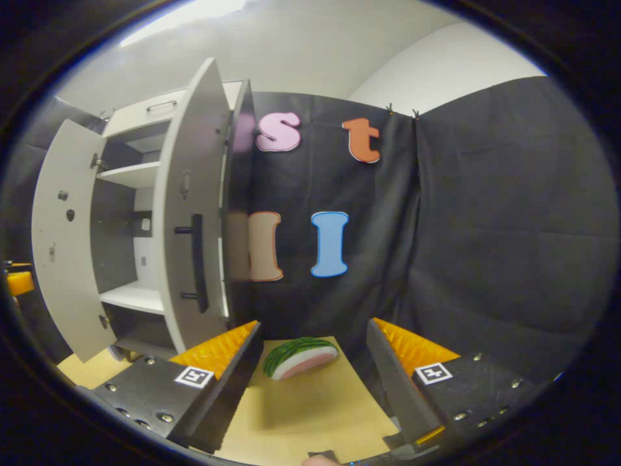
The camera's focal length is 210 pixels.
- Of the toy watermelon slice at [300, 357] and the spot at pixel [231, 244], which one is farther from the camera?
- the toy watermelon slice at [300, 357]
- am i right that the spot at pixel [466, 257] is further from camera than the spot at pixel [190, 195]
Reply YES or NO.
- YES
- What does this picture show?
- It shows a gripper's view of a white cabinet with open doors, a green and pink object on a light wooden surface, and letter shapes on black cloth.
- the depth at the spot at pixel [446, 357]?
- 7.2cm
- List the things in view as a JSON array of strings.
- ["white cabinet", "black door handle", "pink letter", "orange letter", "brown letter", "blue letter", "black cloth", "green, white and pink object", "light wooden surface", "gripper jaws"]
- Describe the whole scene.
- A gripper with two orange-tipped jaws reaches over a light wooden surface, where a striped green, white and pink object lies between the jaws. A white cabinet with open doors stands on the left. Behind it, black cloth hangs with colourful letter shapes on it.
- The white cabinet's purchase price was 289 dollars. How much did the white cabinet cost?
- The white cabinet cost 289 dollars.
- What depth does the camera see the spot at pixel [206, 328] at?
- 29.9cm
